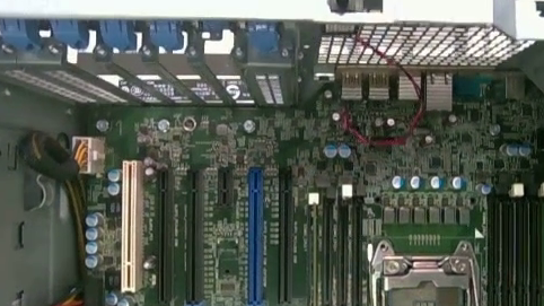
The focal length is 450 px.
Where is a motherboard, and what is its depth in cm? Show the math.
Position in the image: (248, 227)
Endpoints: (88, 267), (541, 224)
Size in pixels = sqrt((541 - 88)**2 + (267 - 224)**2) = 455 px
Actual size ~ 31.5 cm
Depth = focal length * actual size / size in pixels = 450 * 31.5 / 455 = 31.2 cm
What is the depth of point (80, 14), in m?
0.160
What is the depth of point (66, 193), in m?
0.295
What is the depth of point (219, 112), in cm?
31.3
